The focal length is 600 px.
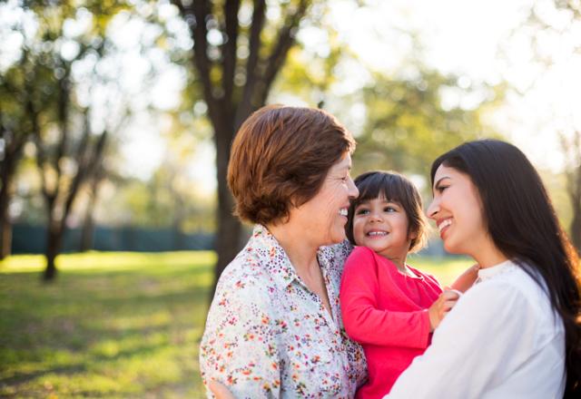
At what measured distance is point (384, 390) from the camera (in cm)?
253

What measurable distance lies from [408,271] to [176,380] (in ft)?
17.5

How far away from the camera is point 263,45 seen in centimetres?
1257

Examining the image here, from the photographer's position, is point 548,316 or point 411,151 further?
point 411,151

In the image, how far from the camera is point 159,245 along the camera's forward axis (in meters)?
43.9

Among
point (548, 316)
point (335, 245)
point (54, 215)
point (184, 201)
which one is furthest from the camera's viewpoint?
point (184, 201)

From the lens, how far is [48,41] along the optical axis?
1582cm

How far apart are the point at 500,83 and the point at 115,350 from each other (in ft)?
34.4

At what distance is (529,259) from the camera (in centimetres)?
213

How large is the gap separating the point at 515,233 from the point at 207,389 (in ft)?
4.25

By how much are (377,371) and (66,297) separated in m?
13.7

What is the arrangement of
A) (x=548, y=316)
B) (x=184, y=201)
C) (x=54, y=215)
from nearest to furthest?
1. (x=548, y=316)
2. (x=54, y=215)
3. (x=184, y=201)

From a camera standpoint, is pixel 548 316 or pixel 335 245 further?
pixel 335 245

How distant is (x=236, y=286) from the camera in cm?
226

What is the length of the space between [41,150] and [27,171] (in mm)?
18396

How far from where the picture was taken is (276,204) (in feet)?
8.29

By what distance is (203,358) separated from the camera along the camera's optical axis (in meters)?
2.33

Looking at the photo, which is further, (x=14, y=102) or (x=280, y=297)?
(x=14, y=102)

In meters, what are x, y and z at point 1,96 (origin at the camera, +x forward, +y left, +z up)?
(14.34, 6.91, 2.46)

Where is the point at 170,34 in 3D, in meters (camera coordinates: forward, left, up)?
(12.39, 2.48, 3.40)

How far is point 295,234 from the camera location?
2.61m

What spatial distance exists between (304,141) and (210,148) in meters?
20.2

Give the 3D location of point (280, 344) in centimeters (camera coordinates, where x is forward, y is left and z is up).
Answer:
(230, 4, -55)
